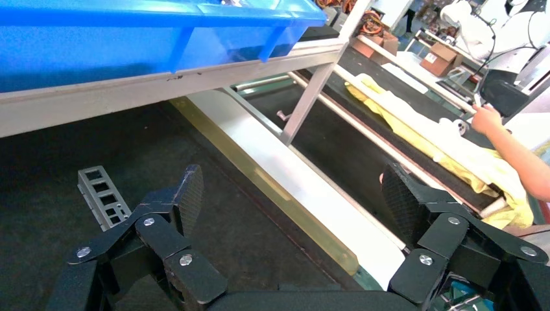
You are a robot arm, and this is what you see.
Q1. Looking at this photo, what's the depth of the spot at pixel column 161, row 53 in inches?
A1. 8.7 inches

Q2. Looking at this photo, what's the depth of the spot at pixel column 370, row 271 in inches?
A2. 18.7 inches

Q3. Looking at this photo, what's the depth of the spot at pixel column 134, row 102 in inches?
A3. 9.9 inches

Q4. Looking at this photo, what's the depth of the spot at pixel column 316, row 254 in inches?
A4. 16.1 inches

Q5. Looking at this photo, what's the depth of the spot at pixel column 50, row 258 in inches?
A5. 10.6 inches

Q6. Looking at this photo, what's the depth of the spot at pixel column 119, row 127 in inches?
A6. 16.0 inches

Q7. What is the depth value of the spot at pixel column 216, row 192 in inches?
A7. 16.3 inches

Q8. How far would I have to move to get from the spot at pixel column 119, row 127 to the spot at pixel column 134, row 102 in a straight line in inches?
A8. 7.3 inches

